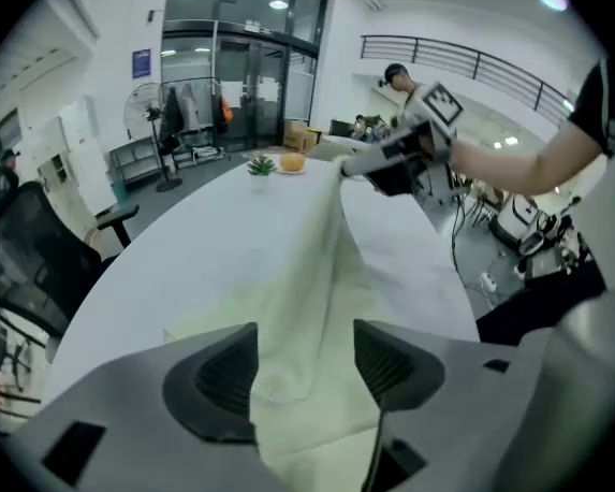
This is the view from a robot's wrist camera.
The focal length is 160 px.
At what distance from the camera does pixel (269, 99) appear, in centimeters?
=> 273.3
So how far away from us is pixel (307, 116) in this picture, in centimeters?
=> 359.4
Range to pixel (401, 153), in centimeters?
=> 16.1
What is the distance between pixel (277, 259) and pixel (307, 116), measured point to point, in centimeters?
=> 479.4
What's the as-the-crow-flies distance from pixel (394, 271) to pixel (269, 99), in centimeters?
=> 417.4
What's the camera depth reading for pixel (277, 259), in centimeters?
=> 25.9
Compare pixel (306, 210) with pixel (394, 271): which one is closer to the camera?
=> pixel (394, 271)
